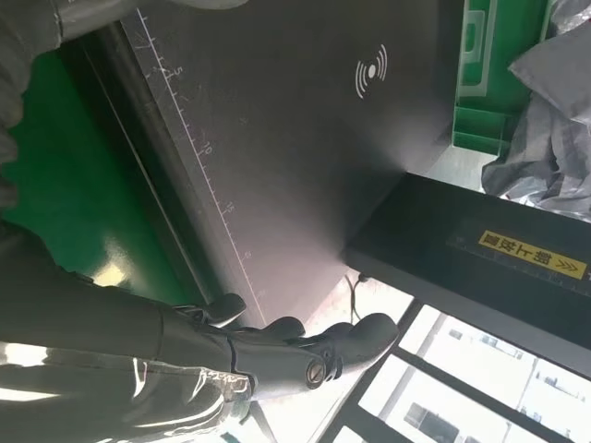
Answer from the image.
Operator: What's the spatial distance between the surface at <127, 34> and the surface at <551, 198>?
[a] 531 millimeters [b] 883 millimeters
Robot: [a] 531 millimeters
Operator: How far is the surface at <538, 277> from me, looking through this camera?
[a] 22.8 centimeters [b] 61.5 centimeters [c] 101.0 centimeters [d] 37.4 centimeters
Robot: [d] 37.4 centimeters
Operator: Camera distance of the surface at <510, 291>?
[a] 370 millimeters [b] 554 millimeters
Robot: [a] 370 millimeters
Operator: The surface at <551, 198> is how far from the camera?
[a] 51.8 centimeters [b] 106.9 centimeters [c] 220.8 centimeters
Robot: [a] 51.8 centimeters
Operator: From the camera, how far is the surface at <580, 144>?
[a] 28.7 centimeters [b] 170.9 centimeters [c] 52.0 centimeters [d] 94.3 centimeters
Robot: [c] 52.0 centimeters
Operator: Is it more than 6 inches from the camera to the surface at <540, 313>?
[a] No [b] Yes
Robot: [b] Yes
